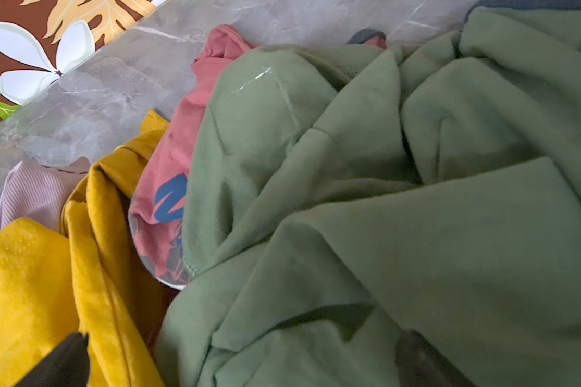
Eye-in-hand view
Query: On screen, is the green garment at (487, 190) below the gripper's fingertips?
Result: no
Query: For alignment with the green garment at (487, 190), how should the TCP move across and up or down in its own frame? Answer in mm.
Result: right: 81 mm, then up: 27 mm
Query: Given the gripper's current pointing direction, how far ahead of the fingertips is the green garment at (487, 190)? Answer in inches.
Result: 1.3 in
